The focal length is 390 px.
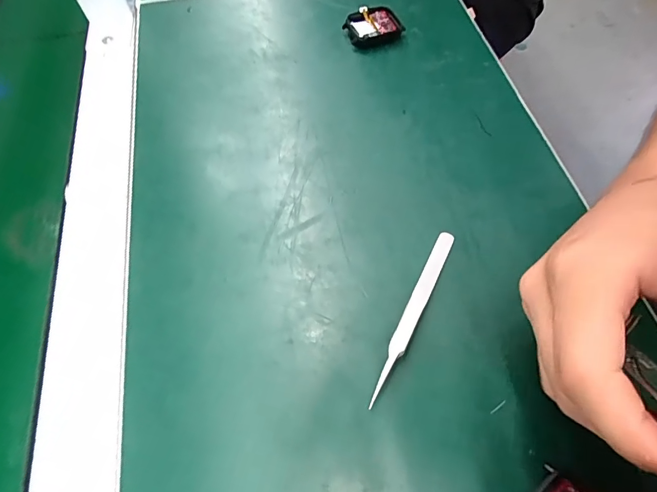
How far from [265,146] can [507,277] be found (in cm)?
18.8

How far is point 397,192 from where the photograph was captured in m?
0.270

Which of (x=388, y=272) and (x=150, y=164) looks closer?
(x=388, y=272)

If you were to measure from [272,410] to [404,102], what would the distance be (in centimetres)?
24.3

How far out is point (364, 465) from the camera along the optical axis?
19.3 cm

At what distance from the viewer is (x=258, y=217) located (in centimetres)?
25.7

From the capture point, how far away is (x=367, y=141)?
28.8 centimetres

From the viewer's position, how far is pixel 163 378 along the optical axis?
211 mm

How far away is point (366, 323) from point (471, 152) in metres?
0.151

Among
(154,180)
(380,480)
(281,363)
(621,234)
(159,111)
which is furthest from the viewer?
(159,111)

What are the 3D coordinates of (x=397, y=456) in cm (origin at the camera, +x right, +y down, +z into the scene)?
(3.4, 10.5, 19.4)

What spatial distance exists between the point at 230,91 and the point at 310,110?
0.070 meters

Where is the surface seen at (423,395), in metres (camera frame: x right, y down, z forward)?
(0.051, 0.079, 0.207)

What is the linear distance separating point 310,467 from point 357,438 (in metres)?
0.027

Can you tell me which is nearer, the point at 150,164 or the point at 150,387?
the point at 150,387

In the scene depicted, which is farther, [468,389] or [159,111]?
[159,111]

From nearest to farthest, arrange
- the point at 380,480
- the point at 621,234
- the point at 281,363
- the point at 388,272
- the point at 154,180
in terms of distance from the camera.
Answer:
the point at 621,234 → the point at 380,480 → the point at 281,363 → the point at 388,272 → the point at 154,180

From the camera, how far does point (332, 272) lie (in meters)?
0.240

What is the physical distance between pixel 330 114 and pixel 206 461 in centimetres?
24.4

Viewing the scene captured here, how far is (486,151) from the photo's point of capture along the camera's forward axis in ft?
0.932

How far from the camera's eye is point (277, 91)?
31.3 centimetres

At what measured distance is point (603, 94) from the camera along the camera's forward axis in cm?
136.5

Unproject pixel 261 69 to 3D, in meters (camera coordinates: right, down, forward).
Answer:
(-0.056, -0.148, 0.327)
